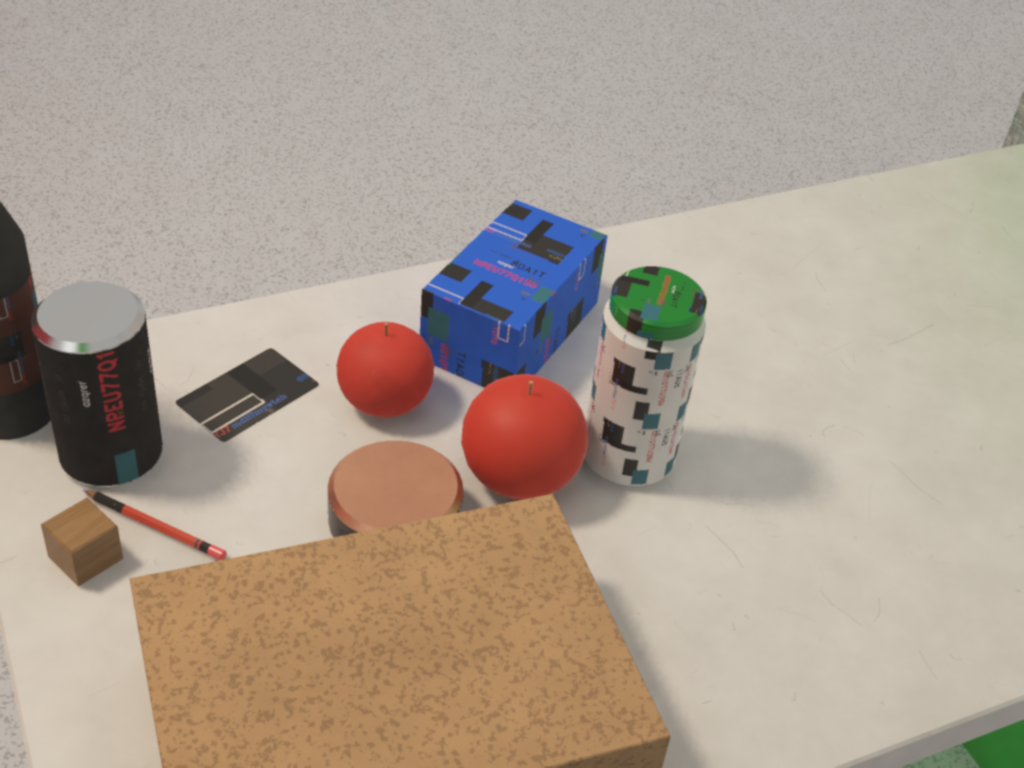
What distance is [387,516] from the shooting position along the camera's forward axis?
0.827m

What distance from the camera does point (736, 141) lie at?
2575 millimetres

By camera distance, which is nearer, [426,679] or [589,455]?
[426,679]

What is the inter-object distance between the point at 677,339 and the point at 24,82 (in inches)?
80.82

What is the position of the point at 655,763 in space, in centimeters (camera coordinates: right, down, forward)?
(7.4, 19.5, 69.8)

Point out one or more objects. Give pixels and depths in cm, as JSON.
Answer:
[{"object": "box", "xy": [512, 295], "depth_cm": 94.6}, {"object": "block", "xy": [82, 541], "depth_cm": 79.8}]

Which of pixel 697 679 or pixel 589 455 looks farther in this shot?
pixel 589 455

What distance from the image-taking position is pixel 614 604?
2.740 ft

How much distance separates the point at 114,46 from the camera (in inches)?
104.42

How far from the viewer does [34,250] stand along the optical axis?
2.164 metres

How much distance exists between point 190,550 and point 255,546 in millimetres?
40

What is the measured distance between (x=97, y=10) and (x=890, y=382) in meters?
2.204

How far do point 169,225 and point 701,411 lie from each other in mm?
1476

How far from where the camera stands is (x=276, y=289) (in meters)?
2.139

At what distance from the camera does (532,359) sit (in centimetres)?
96.5

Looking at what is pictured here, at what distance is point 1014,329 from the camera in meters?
1.071

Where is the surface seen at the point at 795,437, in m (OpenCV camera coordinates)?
(0.200, 0.038, 0.959)

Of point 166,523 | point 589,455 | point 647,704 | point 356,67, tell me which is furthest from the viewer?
point 356,67
